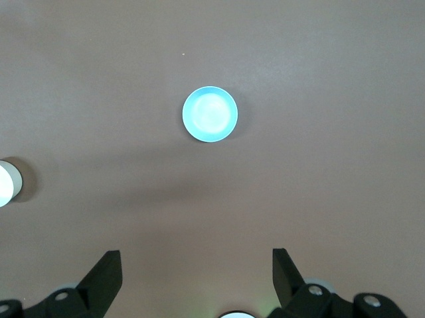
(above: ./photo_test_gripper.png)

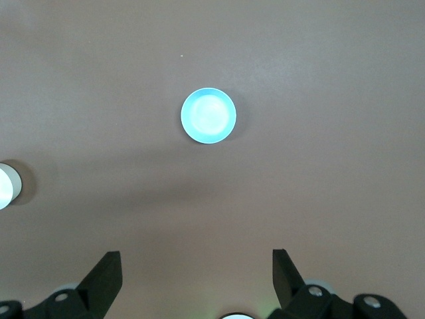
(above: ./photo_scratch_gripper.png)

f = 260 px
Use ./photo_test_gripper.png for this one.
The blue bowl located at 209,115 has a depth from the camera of 60 cm.
